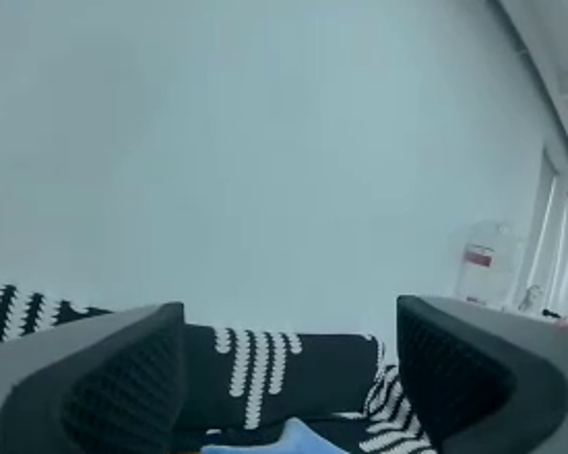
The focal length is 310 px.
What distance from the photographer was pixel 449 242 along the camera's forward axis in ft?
5.080

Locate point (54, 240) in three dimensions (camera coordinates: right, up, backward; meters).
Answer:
(-0.529, -0.053, -0.650)

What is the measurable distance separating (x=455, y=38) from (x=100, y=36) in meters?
1.634

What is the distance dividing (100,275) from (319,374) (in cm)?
75.3

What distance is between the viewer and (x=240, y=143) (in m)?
0.836

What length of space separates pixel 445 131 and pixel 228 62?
1.126 meters

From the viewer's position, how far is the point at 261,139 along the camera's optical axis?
2.843 feet

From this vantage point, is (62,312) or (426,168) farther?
(426,168)

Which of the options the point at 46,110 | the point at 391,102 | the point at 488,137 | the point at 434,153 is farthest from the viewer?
the point at 488,137

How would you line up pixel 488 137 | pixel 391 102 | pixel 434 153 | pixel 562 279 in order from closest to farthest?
pixel 391 102 < pixel 434 153 < pixel 488 137 < pixel 562 279

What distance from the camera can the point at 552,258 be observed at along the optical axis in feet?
11.692

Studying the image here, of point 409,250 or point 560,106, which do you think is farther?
point 560,106

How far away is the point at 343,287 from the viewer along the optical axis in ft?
3.840

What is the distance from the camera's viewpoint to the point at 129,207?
72.3 centimetres

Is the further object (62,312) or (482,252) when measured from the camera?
(482,252)

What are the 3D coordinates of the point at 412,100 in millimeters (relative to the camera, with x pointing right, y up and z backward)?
(553, 527, -1189)

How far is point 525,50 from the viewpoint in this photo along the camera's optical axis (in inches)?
69.00

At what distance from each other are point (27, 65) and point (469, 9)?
2092 millimetres

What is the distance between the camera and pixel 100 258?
713mm

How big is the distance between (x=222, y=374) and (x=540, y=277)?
4.181 metres

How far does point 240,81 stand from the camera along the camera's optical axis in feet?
2.601

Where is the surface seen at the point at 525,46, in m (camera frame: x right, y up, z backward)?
(1.868, 1.284, -1.724)

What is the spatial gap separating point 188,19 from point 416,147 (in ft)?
3.401
